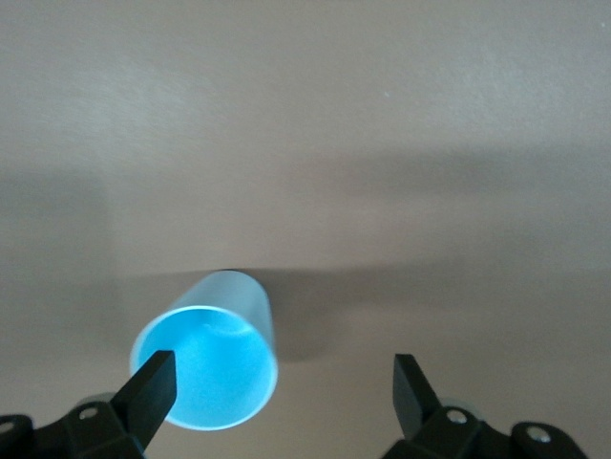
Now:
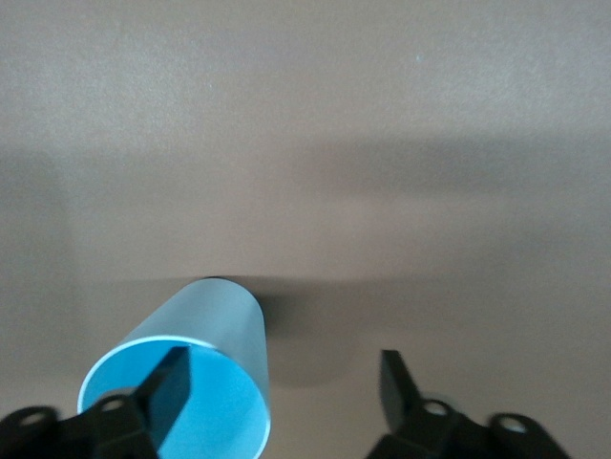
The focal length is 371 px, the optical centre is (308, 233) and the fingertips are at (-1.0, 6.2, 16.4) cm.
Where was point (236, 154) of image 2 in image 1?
[246, 170]
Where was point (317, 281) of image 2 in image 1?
[320, 270]
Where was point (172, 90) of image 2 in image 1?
[194, 121]
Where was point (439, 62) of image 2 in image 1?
[435, 85]
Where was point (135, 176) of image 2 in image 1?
[164, 189]
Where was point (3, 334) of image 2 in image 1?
[54, 320]
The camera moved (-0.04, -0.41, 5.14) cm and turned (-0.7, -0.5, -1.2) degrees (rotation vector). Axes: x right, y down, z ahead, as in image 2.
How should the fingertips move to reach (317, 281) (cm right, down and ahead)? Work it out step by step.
Match in image 1: (320, 270)
Lens distortion: small
Corrected for the turn = (320, 270) rotated by (0.7, 0.5, 1.2) degrees = (322, 266)
Shift in y = 266 - 281 = -15 px
Pixels from centre = 266 - 233 = 33 px
Depth = (focal length * move down - pixels from centre * move ahead) / shift = (371 * (-0.41) - 33 * 5.14) / (-15) = (-152.11 - 169.62) / (-15) = -321.73 / (-15) = 21.4 cm
Right of the camera = (x - centre x) * depth / focal length = (317 - 308) * 21.4 / 371 = 0.5 cm
Down from the camera = (y - centre y) * depth / focal length = (281 - 233) * 21.4 / 371 = 2.8 cm
Offset = (right, down, depth) - fingertips = (0.5, 2.8, 21.4) - (-1.0, 6.2, 16.4) = (1.5, -3.4, 5.0) cm
Between the fingers? no
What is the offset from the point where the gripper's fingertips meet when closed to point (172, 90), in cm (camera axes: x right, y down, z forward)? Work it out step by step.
Match in image 1: (194, 121)
Lens distortion: small
Corrected for the turn = (194, 121) rotated by (0.7, 0.5, 1.2) degrees = (200, 114)
Shift in x = 200 - 172 = 28 px
Pixels from centre = 200 - 308 = -108 px
Depth = (focal length * move right - pixels from centre * move ahead) / shift = (371 * (-0.04) - (-108) * 5.14) / 28 = (-14.84 - (-555.12)) / 28 = 540.28 / 28 = 19.3 cm
Right of the camera = (x - centre x) * depth / focal length = (172 - 308) * 19.3 / 371 = -7.1 cm
Down from the camera = (y - centre y) * depth / focal length = (90 - 233) * 19.3 / 371 = -7.4 cm
Offset = (right, down, depth) - fingertips = (-7.1, -7.4, 19.3) - (-1.0, 6.2, 16.4) = (-6.1, -13.6, 2.9) cm
Between the fingers? no
